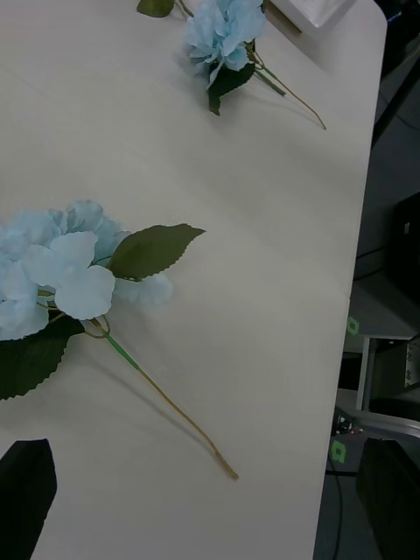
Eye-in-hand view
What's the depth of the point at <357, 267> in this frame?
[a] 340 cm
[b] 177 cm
[b]
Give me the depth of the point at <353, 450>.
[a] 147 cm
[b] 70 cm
[a]
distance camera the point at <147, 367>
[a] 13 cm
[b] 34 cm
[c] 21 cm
[b]
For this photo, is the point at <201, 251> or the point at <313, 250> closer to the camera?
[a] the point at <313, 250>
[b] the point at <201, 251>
[b]
